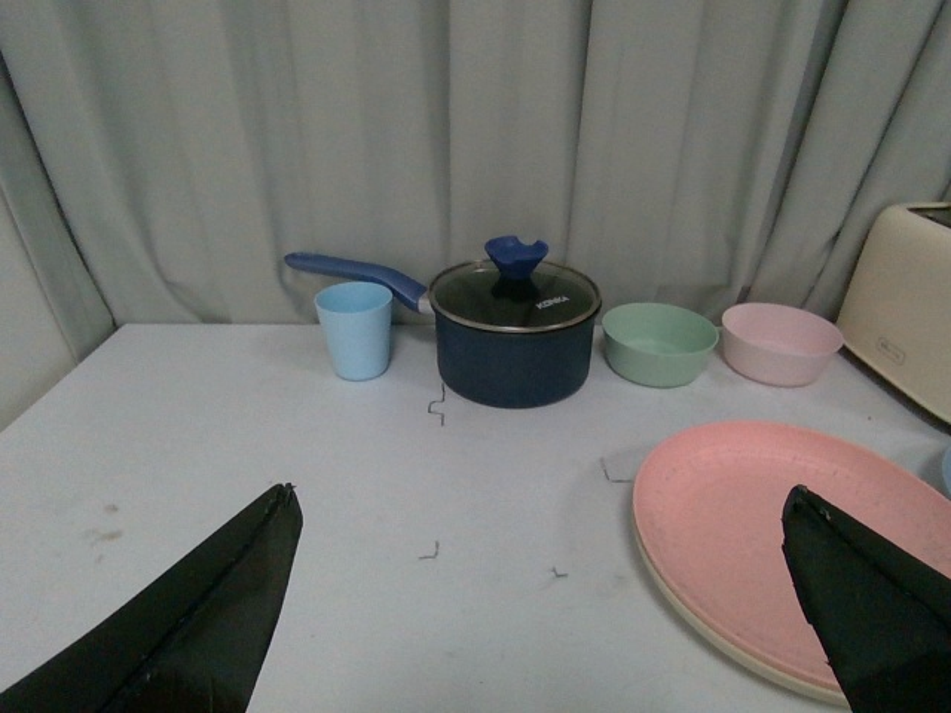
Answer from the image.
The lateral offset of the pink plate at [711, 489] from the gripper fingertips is seven inches to the right.
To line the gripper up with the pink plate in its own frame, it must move nine inches down.
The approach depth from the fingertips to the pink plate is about eleven inches.
